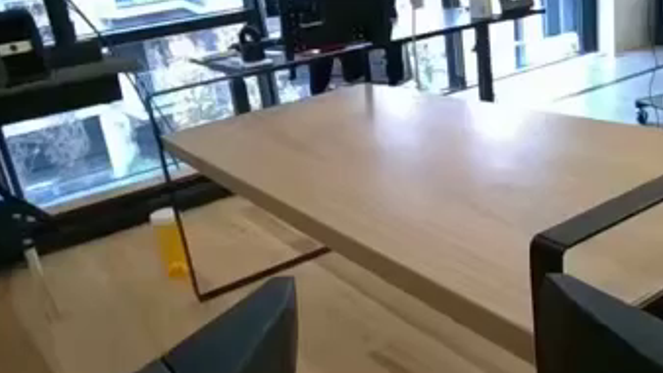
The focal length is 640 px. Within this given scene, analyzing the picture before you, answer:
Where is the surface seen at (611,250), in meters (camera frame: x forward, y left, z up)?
(0.219, -0.099, -0.023)

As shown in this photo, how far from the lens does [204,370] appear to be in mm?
72

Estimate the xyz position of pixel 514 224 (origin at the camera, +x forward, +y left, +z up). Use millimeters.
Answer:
(255, -75, -16)

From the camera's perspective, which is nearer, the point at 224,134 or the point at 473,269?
the point at 473,269

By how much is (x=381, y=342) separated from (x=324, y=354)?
4.1cm

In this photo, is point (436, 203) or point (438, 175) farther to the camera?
point (438, 175)

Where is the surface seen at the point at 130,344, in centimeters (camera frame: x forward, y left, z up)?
(49.6, 15.3, -12.1)

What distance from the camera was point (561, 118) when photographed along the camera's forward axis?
1.285ft

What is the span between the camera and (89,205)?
783 mm

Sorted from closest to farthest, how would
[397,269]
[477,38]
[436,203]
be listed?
[397,269], [436,203], [477,38]

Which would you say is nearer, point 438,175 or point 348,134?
point 438,175

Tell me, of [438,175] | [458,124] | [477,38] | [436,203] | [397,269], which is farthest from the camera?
[477,38]

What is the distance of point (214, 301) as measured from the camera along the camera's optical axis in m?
0.544

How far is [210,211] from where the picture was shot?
75.3 centimetres

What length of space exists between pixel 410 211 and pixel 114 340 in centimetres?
32.0

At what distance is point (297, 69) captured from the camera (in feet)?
8.749

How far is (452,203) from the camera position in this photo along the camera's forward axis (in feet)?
0.940

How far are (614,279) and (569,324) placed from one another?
0.123 m

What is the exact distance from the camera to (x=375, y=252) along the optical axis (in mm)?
251

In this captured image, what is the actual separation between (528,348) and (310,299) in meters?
0.349

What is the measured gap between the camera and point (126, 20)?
3.266 metres

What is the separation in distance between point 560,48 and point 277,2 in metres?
3.002

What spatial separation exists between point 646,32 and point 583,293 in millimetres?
5318
